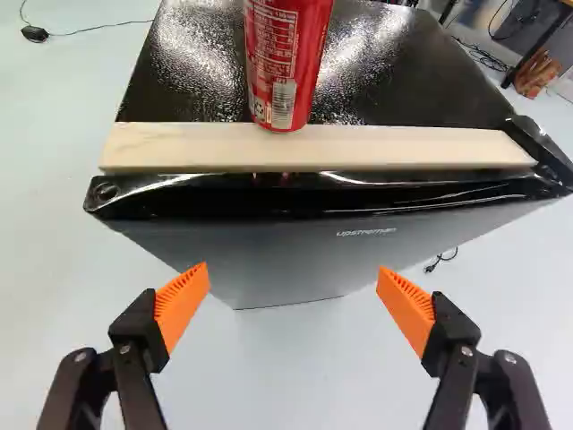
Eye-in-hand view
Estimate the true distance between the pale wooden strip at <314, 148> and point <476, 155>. approx 7 in
